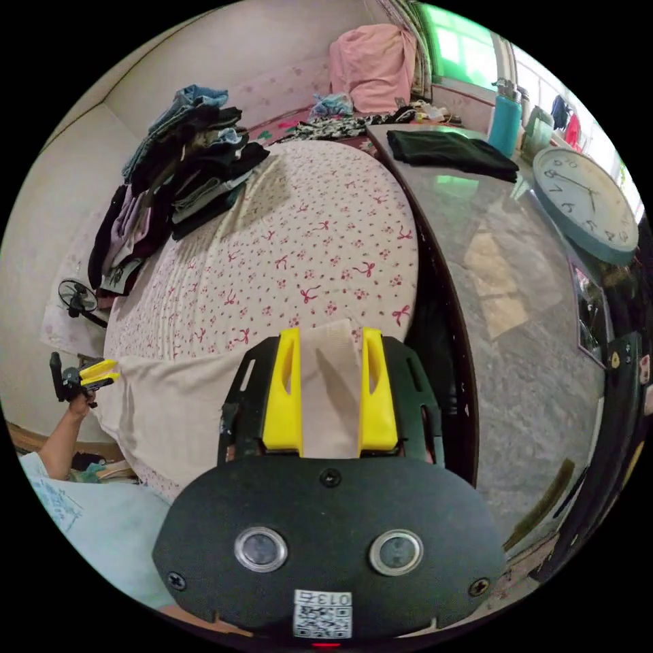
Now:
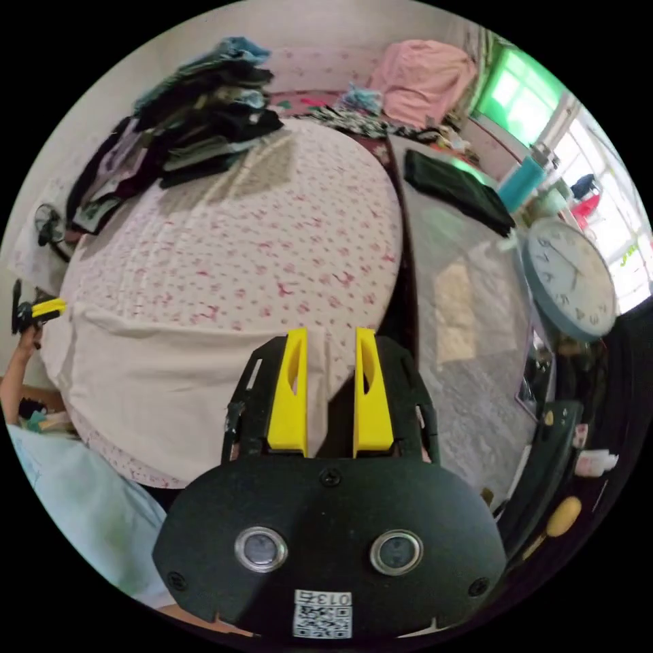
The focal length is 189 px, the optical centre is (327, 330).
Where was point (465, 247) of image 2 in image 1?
[478, 203]
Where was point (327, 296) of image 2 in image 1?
[352, 290]
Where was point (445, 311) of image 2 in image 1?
[480, 271]
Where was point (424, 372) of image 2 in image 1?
[476, 342]
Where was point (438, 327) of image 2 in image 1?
[478, 289]
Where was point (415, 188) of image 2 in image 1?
[409, 163]
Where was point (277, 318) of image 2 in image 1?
[306, 324]
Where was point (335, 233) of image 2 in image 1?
[345, 230]
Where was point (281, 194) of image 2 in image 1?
[285, 212]
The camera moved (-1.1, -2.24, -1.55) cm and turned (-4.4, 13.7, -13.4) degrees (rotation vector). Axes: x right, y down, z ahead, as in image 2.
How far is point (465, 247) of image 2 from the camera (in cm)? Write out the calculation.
Match in image 1: (478, 203)
Lens distortion: too large to triangulate
Estimated depth ≈ 27.5 cm
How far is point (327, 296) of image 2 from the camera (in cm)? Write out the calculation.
Match in image 1: (352, 290)
Lens distortion: small
Corrected for the turn = (352, 290) rotated by (4.4, -13.7, 13.4) degrees = (317, 277)
Shift in y = 277 − 296 = -19 px
Pixels from centre = 277 − 330 = -53 px
Depth = (focal length × move down − pixels from centre × move ahead) / shift = (189 × (-2.24) − (-53) × (-1.55)) / (-19) = (-423.36 − 82.15) / (-19) = -505.51 / (-19) = 26.6 cm
